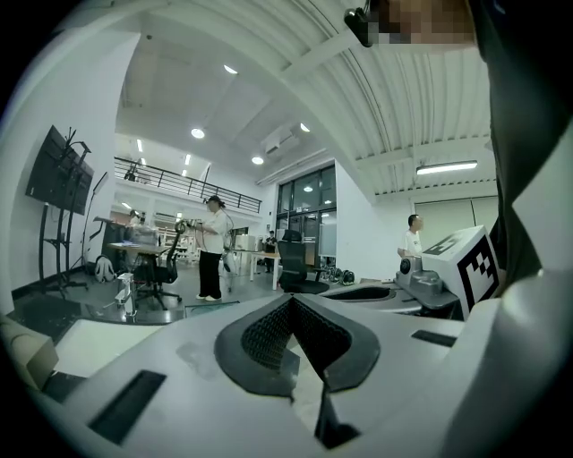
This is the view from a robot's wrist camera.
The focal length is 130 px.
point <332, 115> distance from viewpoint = 1.43 m
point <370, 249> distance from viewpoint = 3.62 m
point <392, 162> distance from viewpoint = 1.85 m
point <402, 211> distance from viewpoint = 3.13 m
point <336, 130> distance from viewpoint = 1.56 m
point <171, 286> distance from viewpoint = 1.91 m
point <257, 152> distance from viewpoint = 6.03 m
